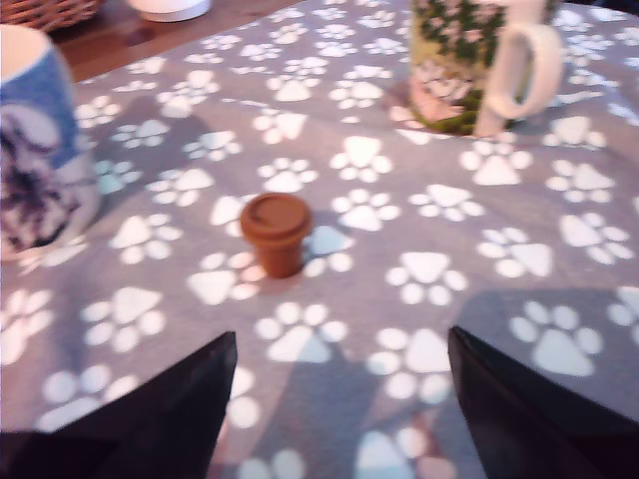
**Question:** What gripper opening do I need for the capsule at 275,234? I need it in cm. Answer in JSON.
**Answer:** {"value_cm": 2.5}

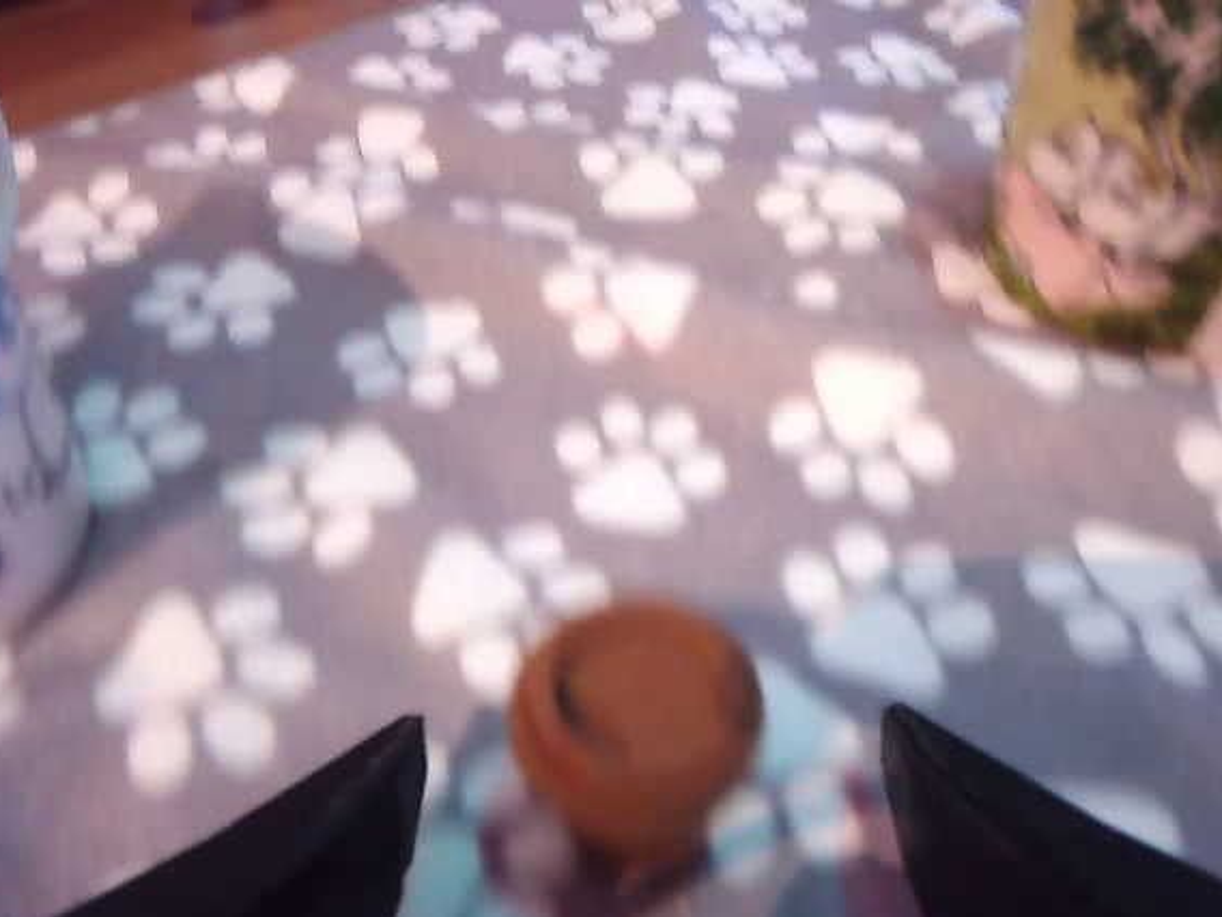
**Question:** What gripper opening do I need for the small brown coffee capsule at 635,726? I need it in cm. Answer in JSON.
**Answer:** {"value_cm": 2.7}

